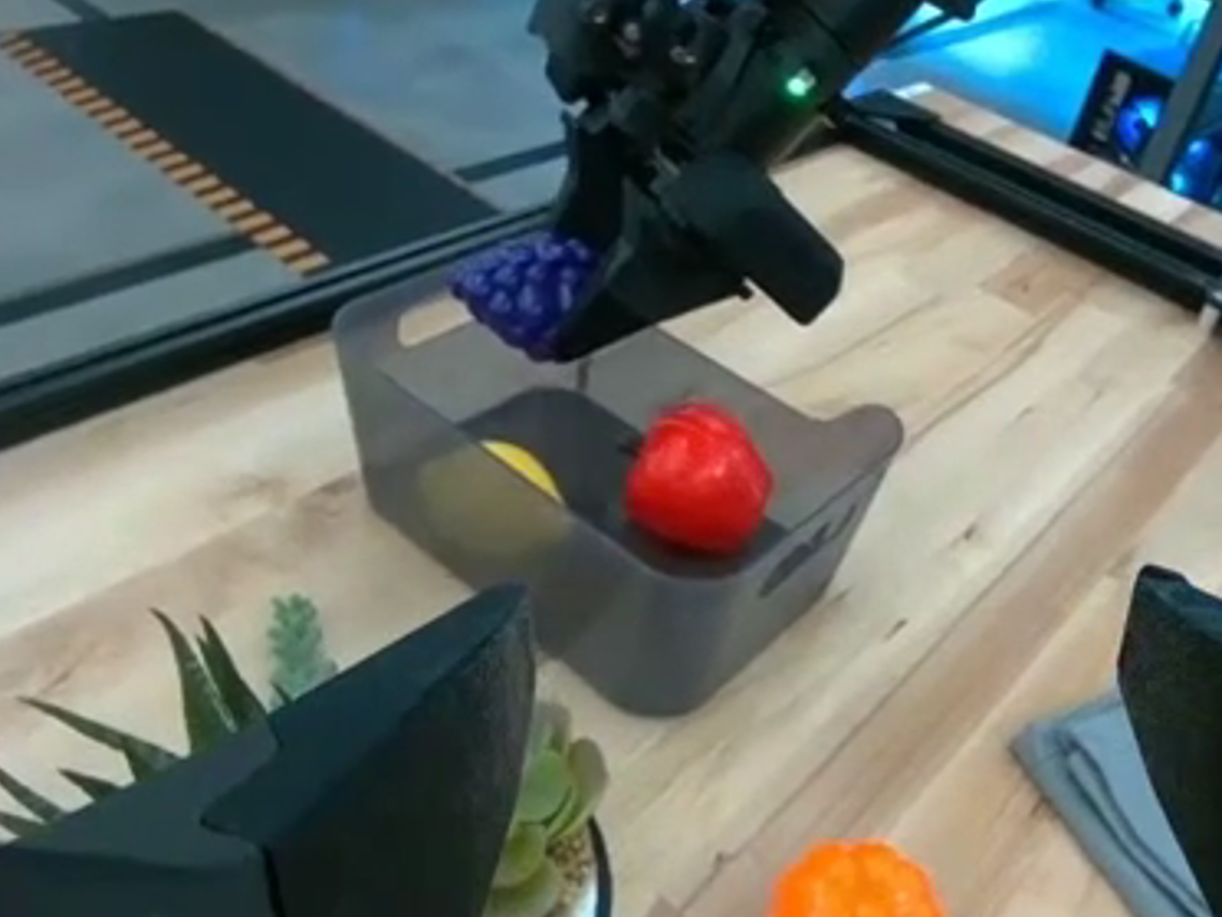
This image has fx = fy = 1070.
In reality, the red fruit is 5.8 centimeters wide.
